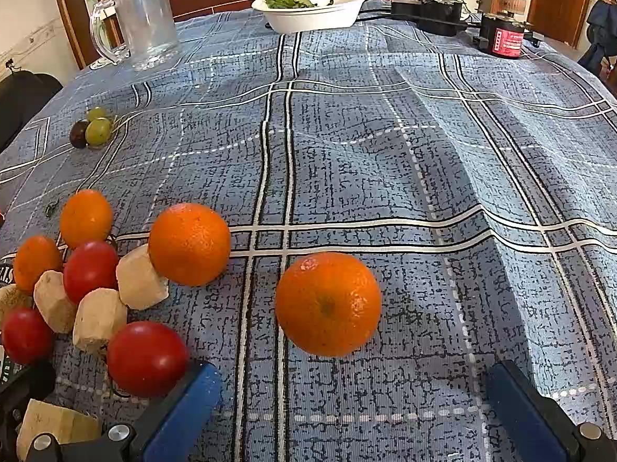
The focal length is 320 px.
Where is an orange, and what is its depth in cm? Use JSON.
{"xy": [327, 300], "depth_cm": 9.7}
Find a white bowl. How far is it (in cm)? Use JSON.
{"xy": [339, 15], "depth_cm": 28.7}
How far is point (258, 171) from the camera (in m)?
0.174
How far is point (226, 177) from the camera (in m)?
0.172
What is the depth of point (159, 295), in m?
0.119
